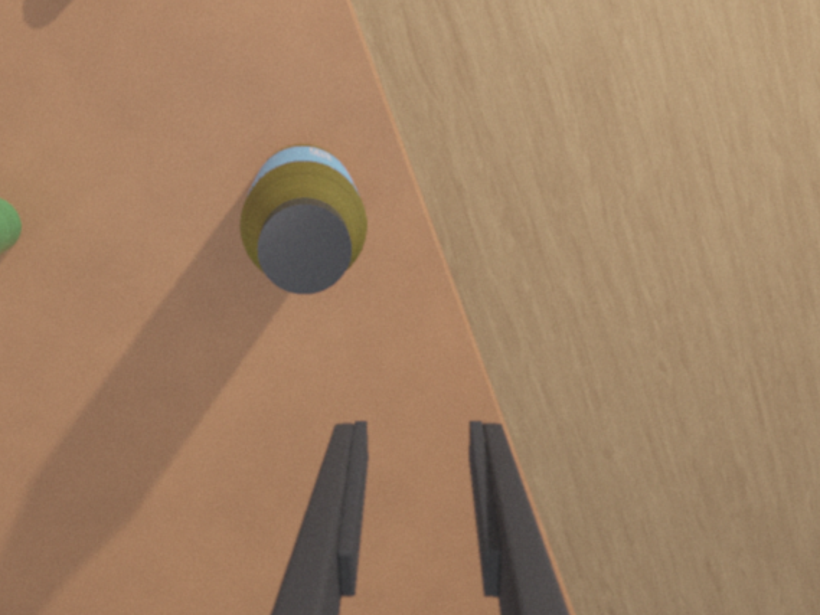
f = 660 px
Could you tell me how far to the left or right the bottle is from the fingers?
left by 0.036 metres
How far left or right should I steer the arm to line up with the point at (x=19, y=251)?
left by 0.187 metres
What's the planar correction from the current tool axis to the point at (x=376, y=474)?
left by 0.021 metres, then down by 0.176 metres
